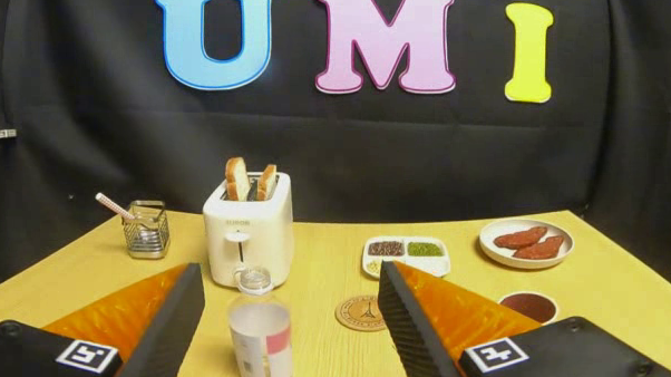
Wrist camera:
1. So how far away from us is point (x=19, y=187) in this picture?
75.4 centimetres.
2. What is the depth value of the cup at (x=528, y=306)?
37.1 centimetres.
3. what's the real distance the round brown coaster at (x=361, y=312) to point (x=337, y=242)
23.4 centimetres.
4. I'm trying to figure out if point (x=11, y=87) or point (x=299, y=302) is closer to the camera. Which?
Point (x=299, y=302).
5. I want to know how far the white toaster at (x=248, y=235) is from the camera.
48.7 centimetres.
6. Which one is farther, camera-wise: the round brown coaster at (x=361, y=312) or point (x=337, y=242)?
Point (x=337, y=242).
